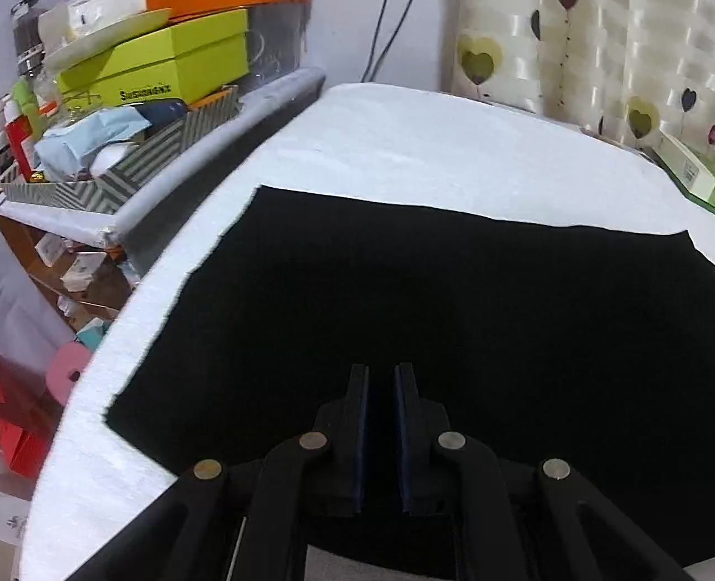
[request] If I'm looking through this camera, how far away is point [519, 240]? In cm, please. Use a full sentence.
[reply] From the lens, point [519, 240] is about 16.8 cm away.
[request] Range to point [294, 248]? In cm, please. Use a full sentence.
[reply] From the viewpoint of this photo, point [294, 248] is 16.6 cm away.
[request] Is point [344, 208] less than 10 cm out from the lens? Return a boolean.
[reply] False
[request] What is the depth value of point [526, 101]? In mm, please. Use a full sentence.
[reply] The z-distance from the camera to point [526, 101] is 372 mm.
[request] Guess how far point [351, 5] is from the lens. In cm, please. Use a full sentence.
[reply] Seen from the camera, point [351, 5] lies at a depth of 41.5 cm.
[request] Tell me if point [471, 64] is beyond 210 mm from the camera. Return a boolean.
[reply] True
